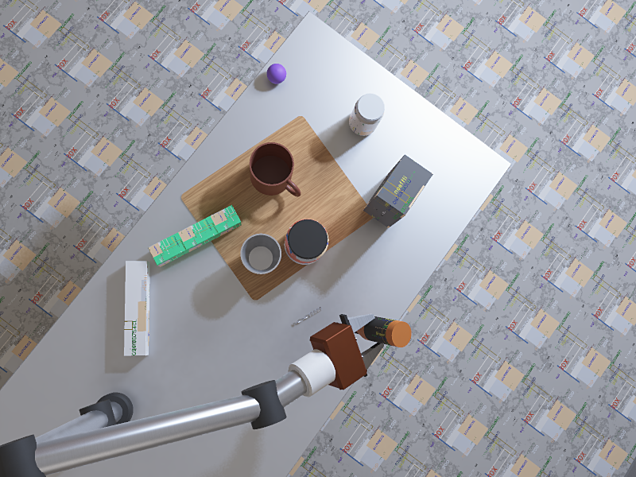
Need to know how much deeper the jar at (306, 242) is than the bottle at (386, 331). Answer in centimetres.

21

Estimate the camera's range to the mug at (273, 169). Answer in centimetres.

146

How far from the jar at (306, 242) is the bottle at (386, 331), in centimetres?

30

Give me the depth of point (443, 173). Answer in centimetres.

150

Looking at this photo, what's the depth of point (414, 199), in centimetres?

131

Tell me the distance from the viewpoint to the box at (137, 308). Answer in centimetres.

137

